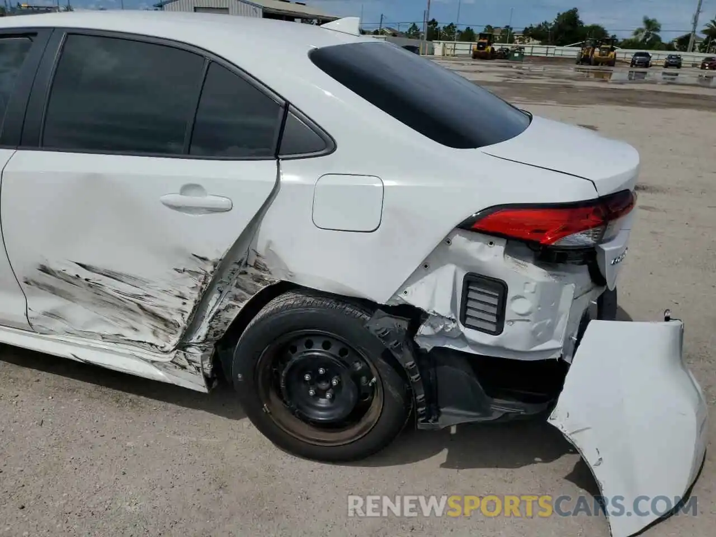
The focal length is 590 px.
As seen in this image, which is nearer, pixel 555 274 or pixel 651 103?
pixel 555 274

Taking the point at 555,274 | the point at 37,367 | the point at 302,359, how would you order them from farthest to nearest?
the point at 37,367
the point at 302,359
the point at 555,274

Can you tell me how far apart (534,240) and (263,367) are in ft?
4.06

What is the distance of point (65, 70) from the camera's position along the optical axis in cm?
264

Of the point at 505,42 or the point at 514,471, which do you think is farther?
the point at 505,42

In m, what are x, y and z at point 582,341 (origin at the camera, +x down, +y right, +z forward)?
(0.27, 0.84, 2.21)

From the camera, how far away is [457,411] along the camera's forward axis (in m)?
2.36

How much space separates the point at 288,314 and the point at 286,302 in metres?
0.06

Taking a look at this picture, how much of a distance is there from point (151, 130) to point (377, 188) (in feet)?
3.42

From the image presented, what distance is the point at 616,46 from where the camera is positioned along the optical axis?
7200 cm

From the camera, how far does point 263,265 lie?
2.38 meters

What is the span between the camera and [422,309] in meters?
2.23

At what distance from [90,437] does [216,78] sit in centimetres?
172

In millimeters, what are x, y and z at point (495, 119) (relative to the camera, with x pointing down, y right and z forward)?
(-669, 621, 2668)

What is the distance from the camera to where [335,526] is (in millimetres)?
2311

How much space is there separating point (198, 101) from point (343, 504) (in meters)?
1.76

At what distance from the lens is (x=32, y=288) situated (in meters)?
2.83

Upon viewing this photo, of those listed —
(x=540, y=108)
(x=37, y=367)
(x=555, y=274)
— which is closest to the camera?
(x=555, y=274)

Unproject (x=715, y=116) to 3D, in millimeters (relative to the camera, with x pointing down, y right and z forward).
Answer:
(-3908, 9171, 15180)

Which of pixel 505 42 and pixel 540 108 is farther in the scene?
pixel 505 42

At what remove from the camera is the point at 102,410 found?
2.93 meters

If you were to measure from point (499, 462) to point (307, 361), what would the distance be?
38.9 inches

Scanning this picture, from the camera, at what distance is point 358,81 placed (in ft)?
7.80
